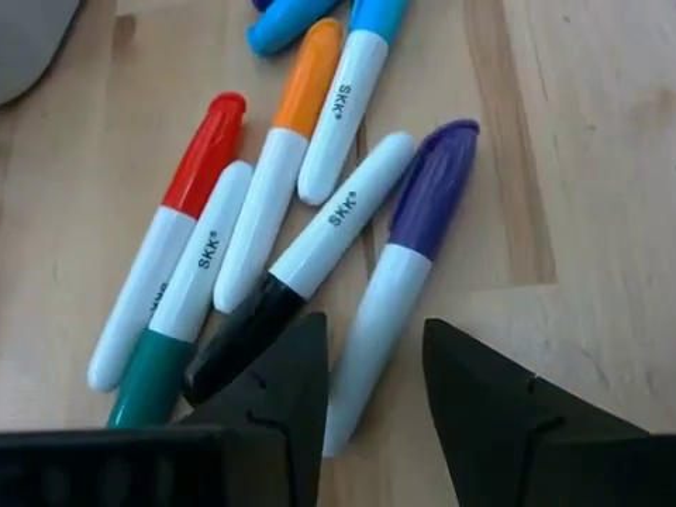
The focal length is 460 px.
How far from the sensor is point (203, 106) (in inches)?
5.55

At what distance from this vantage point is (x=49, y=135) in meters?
0.15

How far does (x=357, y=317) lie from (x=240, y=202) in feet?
0.14

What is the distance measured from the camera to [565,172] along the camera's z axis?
0.372 feet

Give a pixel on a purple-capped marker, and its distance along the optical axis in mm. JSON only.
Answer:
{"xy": [435, 183], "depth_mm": 110}

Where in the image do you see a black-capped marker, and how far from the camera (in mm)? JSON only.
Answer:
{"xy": [247, 327], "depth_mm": 109}

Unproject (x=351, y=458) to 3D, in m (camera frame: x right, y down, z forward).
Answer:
(0.003, 0.047, 0.104)

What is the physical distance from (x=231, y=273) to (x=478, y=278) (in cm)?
6.0

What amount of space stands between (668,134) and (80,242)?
0.16 metres

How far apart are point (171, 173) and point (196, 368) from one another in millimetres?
60

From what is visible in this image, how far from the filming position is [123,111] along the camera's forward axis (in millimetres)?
147

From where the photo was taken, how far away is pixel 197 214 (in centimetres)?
12.3

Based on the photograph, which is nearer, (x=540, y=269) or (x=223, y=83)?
(x=540, y=269)

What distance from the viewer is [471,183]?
0.384 feet

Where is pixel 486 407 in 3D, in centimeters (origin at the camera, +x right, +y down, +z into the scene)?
(2.4, 2.5, 7.2)

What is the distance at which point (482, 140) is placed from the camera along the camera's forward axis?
120 millimetres

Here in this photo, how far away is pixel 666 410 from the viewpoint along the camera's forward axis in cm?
9.5

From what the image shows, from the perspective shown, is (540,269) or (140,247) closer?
(540,269)
